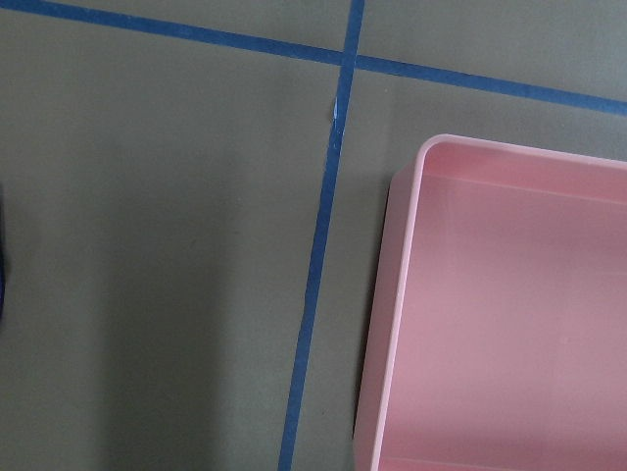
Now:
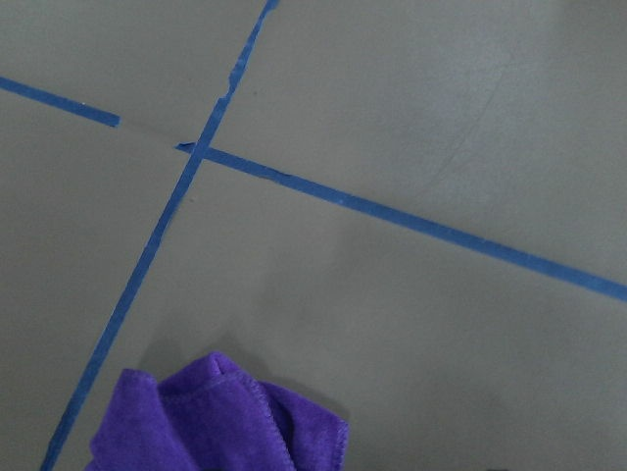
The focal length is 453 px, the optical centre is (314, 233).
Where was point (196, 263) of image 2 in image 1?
out of view
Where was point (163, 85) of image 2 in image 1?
out of view
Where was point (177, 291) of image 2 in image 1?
out of view
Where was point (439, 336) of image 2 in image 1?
[62, 103]
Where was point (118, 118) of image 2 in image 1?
out of view
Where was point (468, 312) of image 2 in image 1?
[83, 77]
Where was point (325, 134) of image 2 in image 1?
out of view
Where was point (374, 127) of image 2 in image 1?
out of view
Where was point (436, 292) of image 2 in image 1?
[52, 66]
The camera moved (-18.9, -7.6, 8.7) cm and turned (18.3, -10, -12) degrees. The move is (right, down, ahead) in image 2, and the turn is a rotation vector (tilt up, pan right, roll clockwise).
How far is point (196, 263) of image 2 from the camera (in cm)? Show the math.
Match in image 1: out of view, so can't triangulate
Depth ≈ 31.3 cm
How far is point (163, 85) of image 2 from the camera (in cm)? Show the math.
Match in image 1: out of view, so can't triangulate
Depth ≈ 35.4 cm
